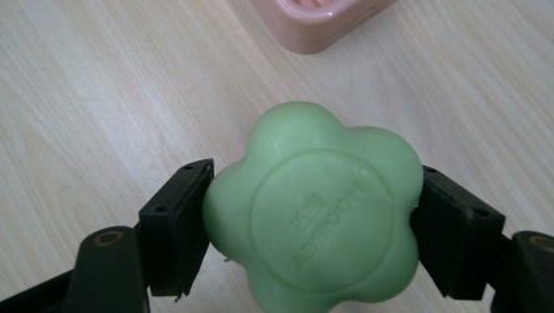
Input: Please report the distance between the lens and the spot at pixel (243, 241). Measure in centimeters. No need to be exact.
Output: About 7 centimeters.
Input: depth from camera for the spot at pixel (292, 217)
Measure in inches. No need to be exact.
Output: About 3 inches.
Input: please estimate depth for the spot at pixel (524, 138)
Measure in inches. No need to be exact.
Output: About 6 inches.
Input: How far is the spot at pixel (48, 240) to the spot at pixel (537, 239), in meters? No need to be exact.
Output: About 0.21 meters.
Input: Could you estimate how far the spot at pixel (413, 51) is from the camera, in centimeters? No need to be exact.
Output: About 16 centimeters.
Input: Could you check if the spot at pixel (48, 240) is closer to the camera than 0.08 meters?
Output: No.
